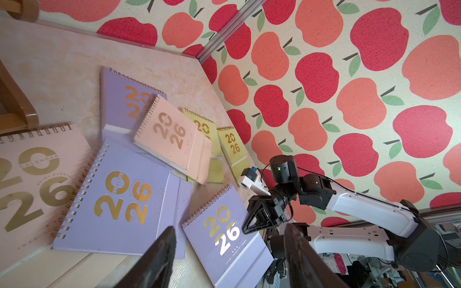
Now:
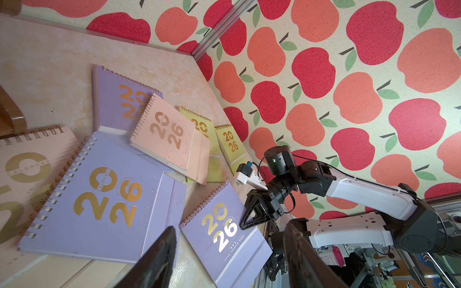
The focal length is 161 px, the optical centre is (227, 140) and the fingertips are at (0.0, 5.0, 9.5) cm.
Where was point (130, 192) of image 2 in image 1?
[141, 193]
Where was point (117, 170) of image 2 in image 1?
[128, 173]
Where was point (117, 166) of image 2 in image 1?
[128, 169]
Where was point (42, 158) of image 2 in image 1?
[52, 153]
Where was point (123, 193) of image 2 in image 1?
[135, 194]
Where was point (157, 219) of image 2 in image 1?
[166, 216]
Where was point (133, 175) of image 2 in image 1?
[143, 176]
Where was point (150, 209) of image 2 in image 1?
[160, 207]
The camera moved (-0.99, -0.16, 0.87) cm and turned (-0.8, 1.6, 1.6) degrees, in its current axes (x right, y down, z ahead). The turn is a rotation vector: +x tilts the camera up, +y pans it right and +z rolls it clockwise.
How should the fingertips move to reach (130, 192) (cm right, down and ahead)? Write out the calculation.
Same point in image 1: (141, 193)
Lens distortion: small
Without the rotation = (141, 193) rotated by (0.8, -1.6, -1.6) degrees = (137, 194)
Shift in x = 137 - 130 = 7 px, too small to triangulate
Depth by eye ~ 27.0 cm
Right of the camera ~ -16.2 cm
Down from the camera ~ 8.1 cm
From the fingertips = (right, down, depth) - fingertips = (-16.2, 8.1, 27.0) - (0.0, 5.0, 9.5) = (-16.2, 3.1, 17.5) cm
If I closed now, would that point be between the fingertips? no
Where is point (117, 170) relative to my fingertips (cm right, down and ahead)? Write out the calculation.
Same point in image 1: (128, 173)
Lens distortion: small
Without the rotation = (128, 173) rotated by (0.8, -1.6, -1.6) degrees = (123, 174)
Shift in x = 123 - 117 = 6 px, too small to triangulate
Depth by eye ~ 26.6 cm
Right of the camera ~ -18.2 cm
Down from the camera ~ 4.5 cm
From the fingertips = (right, down, depth) - fingertips = (-18.2, 4.5, 26.6) - (0.0, 5.0, 9.5) = (-18.2, -0.5, 17.1) cm
If I closed now, would that point be between the fingertips? no
